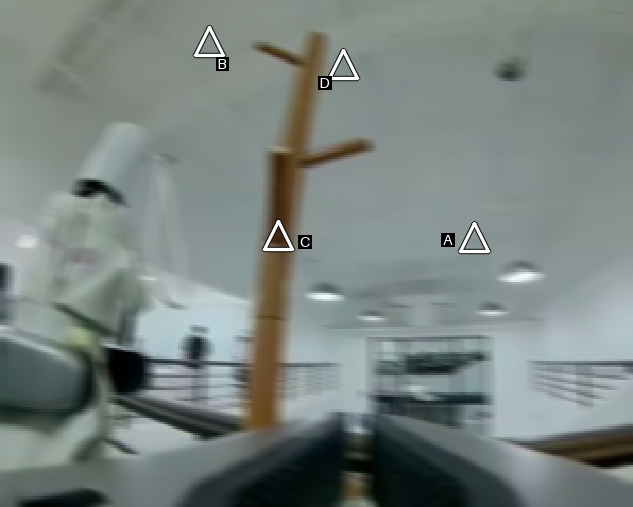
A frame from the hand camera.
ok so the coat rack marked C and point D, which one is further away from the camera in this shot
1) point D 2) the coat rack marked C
1
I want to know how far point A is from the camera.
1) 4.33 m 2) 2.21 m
1
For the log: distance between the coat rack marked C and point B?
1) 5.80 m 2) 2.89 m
2
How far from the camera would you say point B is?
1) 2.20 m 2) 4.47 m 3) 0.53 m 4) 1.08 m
1
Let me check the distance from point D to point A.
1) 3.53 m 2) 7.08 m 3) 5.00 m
1
